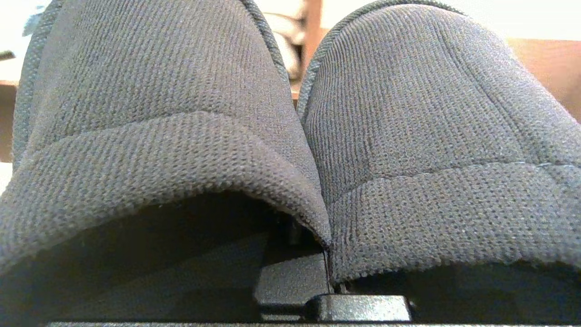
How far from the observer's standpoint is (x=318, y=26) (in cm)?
69.2

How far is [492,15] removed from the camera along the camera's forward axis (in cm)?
65.9

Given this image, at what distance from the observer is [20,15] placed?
84.1 cm

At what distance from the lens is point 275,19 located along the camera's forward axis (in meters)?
0.802
